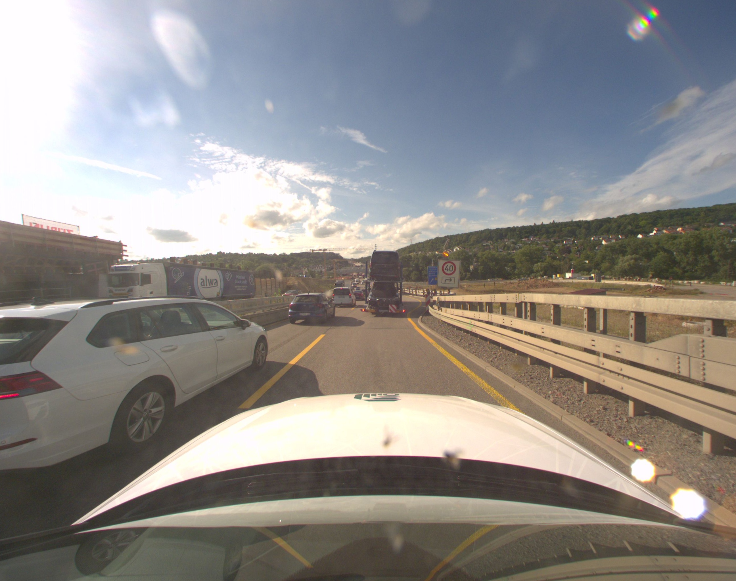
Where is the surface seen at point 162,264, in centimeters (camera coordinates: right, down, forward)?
(-1689, -191, 2212)

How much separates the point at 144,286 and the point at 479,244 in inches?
924

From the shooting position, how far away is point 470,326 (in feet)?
23.8

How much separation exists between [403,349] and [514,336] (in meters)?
2.85

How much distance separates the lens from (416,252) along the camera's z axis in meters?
16.3

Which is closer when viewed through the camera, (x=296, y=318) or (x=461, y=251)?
(x=296, y=318)

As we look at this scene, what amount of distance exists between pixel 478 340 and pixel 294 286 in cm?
7064

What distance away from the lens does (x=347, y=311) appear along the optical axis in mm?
19659

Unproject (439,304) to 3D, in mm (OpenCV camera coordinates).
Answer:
(2694, 629, 11189)

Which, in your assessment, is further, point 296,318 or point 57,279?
point 57,279

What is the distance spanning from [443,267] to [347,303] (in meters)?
10.7

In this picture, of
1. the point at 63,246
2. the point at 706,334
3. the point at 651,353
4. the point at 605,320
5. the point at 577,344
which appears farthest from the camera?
the point at 63,246

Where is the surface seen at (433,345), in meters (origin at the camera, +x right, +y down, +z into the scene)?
(1.67, 1.53, 7.57)

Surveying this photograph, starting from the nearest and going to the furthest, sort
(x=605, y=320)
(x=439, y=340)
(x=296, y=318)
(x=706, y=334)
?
(x=706, y=334) < (x=605, y=320) < (x=439, y=340) < (x=296, y=318)

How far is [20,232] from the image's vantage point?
708 inches

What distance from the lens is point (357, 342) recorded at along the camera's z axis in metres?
8.20

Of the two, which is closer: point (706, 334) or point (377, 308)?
point (706, 334)

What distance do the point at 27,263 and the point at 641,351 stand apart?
1288 inches

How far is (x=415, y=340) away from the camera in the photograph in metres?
8.49

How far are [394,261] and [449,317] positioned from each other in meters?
7.40

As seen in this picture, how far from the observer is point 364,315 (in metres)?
17.0

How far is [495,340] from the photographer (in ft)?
19.1

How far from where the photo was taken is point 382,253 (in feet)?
52.8
